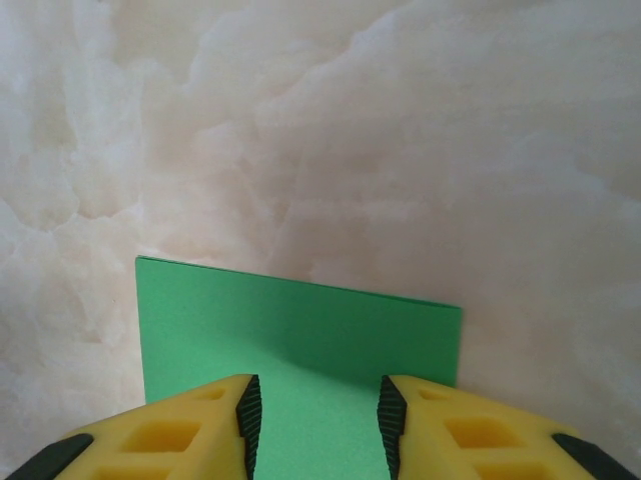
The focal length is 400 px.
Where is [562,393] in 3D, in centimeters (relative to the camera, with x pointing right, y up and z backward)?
(4.8, -3.0, -7.7)

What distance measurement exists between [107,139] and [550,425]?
0.430 feet

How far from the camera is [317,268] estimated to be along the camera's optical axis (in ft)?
0.313

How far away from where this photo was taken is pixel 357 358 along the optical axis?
0.095 meters

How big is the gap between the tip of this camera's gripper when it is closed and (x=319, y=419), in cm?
1.4

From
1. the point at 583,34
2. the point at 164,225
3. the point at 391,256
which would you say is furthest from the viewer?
the point at 164,225

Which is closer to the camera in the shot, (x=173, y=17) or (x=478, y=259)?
(x=478, y=259)

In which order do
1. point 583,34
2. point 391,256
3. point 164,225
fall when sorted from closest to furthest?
point 583,34
point 391,256
point 164,225

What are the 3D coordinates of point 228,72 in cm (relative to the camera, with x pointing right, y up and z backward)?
(-2.3, 4.2, -9.6)

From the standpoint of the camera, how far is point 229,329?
0.360 ft

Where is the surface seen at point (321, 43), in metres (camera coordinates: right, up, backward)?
(0.000, 0.044, -0.086)

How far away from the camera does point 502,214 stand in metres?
0.077

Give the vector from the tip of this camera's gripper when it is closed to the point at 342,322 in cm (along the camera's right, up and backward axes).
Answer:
(0.5, 1.6, -0.2)

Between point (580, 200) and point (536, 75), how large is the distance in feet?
0.079

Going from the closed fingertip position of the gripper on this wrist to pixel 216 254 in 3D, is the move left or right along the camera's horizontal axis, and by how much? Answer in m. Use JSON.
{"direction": "left", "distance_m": 0.029}

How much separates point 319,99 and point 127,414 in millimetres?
75

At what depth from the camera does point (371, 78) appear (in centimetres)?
8.3

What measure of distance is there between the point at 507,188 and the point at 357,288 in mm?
38

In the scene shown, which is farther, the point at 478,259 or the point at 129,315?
the point at 129,315

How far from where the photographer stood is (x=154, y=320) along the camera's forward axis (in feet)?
0.401

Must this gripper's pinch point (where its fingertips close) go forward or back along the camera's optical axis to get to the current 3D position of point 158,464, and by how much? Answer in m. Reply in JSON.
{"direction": "back", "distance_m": 0.035}

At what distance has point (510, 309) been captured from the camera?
0.258ft

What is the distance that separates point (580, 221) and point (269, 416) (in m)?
0.089

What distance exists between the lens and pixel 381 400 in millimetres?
92

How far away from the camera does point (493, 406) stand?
0.239 feet

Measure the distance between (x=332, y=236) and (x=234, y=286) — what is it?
32 mm
